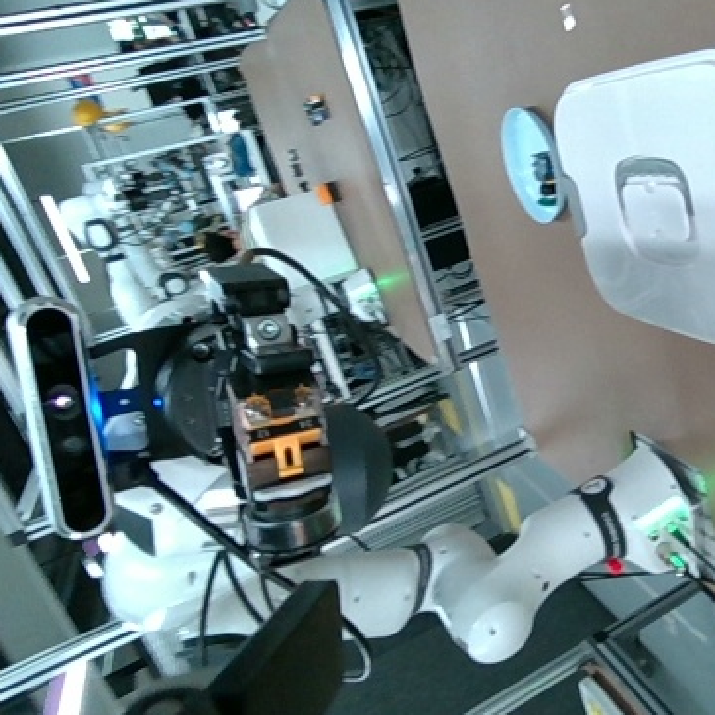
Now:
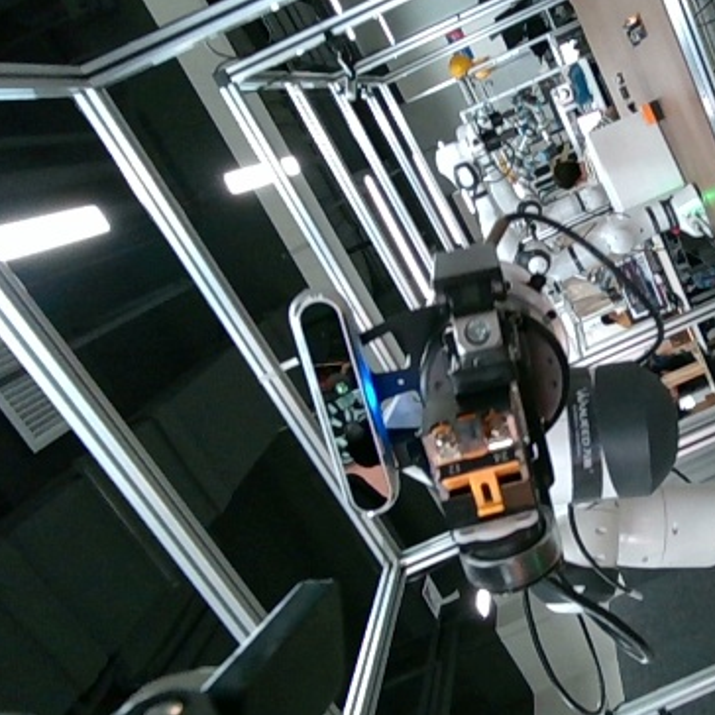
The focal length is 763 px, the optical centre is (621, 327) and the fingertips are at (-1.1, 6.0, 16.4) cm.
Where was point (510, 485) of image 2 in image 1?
[310, 451]
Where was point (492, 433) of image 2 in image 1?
[298, 404]
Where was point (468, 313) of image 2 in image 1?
[256, 314]
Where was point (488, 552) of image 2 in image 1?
[279, 511]
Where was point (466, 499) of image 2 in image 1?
[268, 464]
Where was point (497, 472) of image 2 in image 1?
[300, 439]
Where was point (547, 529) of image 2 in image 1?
[327, 497]
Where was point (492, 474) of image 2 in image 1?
[295, 440]
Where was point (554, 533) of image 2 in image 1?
[332, 507]
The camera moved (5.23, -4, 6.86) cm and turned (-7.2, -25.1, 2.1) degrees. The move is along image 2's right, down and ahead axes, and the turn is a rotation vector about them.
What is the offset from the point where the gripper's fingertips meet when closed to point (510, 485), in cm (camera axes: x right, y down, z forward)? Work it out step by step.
In image 1: (310, 451)
Lens distortion: small
Without the rotation = (310, 451) rotated by (7.2, 25.1, -2.1) degrees = (664, 352)
Parallax in x = 664 − 510 = 154 px
Pixels from centre = 664 − 621 = 43 px
Depth = (focal length × move right − pixels from centre × move ahead) ÷ parallax = (763 × 5.23 − 43 × 6.86) ÷ 154 = (3990.49 − 294.98) ÷ 154 = 3695.51 ÷ 154 = 24.0 cm
Right of the camera = (x − centre x) × depth ÷ focal length = (510 − 621) × 24.0 ÷ 763 = -3.5 cm
Down from the camera = (y − centre y) × depth ÷ focal length = (485 − 327) × 24.0 ÷ 763 = 5.0 cm
Offset = (right, down, depth) − fingertips = (-3.5, 5.0, 24.0) − (-1.1, 6.0, 16.4) = (-2.4, -1.0, 7.6) cm
Between the fingers? no
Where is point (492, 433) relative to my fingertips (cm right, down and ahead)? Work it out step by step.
In image 1: (298, 404)
Lens distortion: small
Without the rotation = (298, 404) rotated by (7.2, 25.1, -2.1) degrees = (652, 309)
Parallax in x = 652 − 492 = 160 px
Pixels from centre = 652 − 621 = 31 px
Depth = (focal length × move right − pixels from centre × move ahead) ÷ parallax = (763 × 5.23 − 31 × 6.86) ÷ 160 = (3990.49 − 212.66) ÷ 160 = 3777.83 ÷ 160 = 23.6 cm
Right of the camera = (x − centre x) × depth ÷ focal length = (492 − 621) × 23.6 ÷ 763 = -4.0 cm
Down from the camera = (y − centre y) × depth ÷ focal length = (433 − 327) × 23.6 ÷ 763 = 3.3 cm
Offset = (right, down, depth) − fingertips = (-4.0, 3.3, 23.6) − (-1.1, 6.0, 16.4) = (-2.9, -2.7, 7.2) cm
Between the fingers? no
